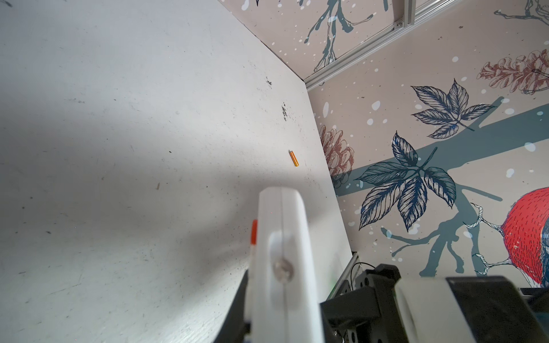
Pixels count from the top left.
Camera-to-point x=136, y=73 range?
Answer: The camera sees point x=136, y=73 at a depth of 246 millimetres.
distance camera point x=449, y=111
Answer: The image puts point x=449, y=111 at a depth of 626 millimetres.
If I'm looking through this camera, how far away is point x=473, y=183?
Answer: Point x=473, y=183 sits 588 millimetres from the camera.
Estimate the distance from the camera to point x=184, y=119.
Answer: The z-distance from the camera to point x=184, y=119 is 285 millimetres.
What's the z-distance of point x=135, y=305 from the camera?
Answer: The camera's distance to point x=135, y=305 comes out to 181 millimetres.
